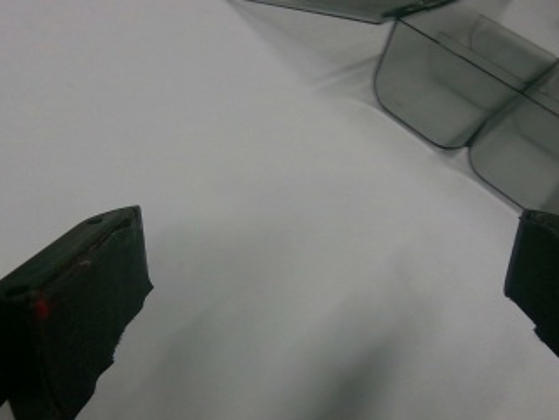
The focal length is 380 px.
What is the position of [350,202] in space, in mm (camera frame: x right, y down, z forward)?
(30, -3, 161)

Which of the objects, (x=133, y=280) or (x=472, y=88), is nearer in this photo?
(x=133, y=280)

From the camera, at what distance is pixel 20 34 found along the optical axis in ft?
0.627

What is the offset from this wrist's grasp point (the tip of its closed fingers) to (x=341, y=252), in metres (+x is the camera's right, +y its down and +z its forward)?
(0.010, 0.009, 0.032)

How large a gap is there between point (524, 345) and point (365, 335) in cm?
6.1

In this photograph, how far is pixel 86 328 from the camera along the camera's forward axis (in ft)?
0.223

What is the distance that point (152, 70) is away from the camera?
0.628ft

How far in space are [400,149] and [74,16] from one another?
189 millimetres

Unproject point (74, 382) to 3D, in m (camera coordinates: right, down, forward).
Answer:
(-0.034, 0.029, 0.064)

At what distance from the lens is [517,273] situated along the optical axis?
0.278 feet

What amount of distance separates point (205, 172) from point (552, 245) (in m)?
0.121

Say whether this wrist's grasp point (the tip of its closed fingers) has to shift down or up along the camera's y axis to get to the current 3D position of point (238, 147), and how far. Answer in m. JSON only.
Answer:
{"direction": "up", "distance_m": 0.035}

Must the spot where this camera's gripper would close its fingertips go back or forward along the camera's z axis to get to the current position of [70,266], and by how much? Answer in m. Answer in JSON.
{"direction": "back", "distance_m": 0.048}

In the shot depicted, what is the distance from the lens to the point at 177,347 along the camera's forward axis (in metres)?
0.114

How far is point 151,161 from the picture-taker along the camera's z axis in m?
0.156

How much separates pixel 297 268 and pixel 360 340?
0.032 m

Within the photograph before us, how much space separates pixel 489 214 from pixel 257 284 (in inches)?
4.51

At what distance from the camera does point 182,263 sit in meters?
0.131

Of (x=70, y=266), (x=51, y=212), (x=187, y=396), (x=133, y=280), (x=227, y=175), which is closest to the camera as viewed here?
(x=70, y=266)

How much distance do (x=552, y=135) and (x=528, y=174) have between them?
0.069ft

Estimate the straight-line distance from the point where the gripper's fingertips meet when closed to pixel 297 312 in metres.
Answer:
0.031

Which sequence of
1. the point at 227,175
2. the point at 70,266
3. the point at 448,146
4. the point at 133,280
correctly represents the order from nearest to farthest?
the point at 70,266 → the point at 133,280 → the point at 227,175 → the point at 448,146

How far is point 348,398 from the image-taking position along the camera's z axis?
0.373ft

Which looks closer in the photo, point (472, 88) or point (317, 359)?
point (317, 359)

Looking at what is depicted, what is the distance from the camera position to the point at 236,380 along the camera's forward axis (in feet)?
0.366

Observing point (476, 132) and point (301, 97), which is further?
point (301, 97)

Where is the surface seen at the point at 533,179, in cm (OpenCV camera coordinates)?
(11.5, -1.4, 16.7)
